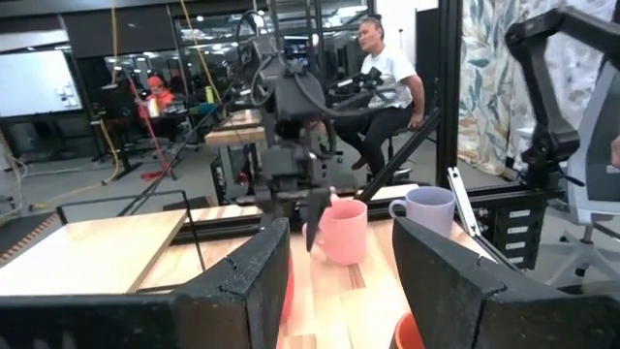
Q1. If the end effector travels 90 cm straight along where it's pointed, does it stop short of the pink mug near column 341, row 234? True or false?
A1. false

